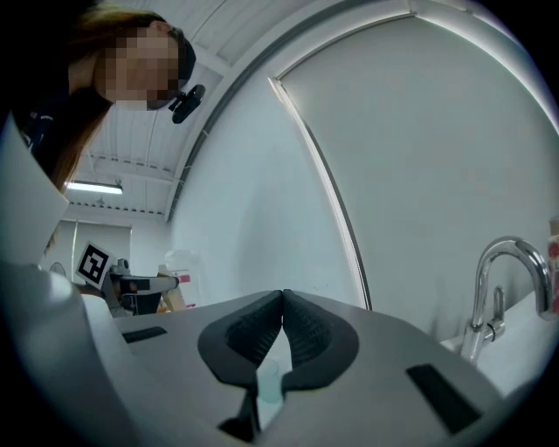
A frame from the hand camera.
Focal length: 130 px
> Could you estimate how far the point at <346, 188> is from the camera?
468 millimeters
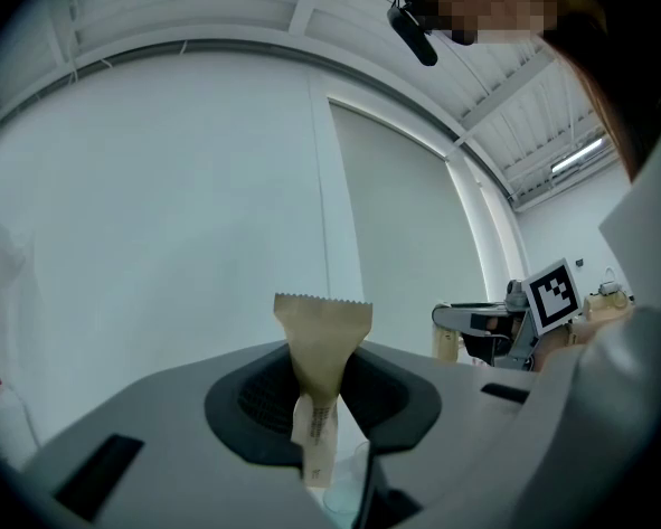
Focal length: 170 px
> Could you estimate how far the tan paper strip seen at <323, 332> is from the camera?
91 millimeters
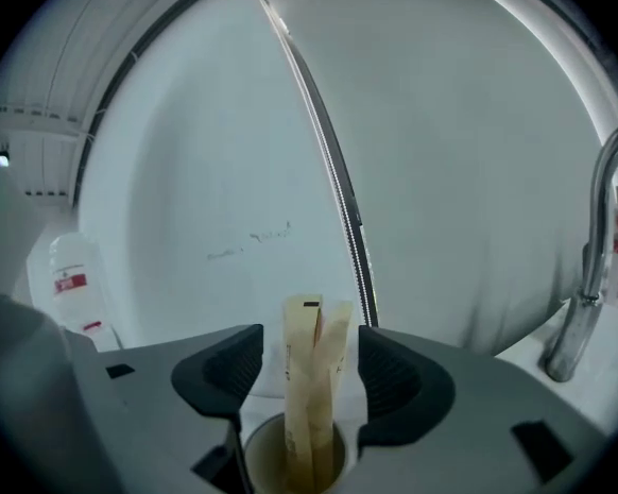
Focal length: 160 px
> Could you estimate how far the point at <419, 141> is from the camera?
239 millimeters
